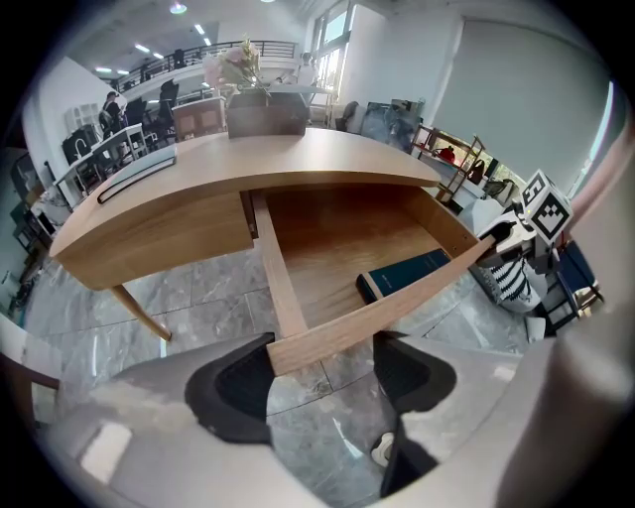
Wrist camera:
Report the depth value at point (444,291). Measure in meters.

0.617 meters

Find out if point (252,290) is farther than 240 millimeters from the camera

yes

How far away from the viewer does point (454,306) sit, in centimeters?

56.6 centimeters

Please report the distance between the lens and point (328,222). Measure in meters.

0.181 meters

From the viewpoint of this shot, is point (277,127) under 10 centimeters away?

no

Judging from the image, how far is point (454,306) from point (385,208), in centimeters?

66.3 centimeters

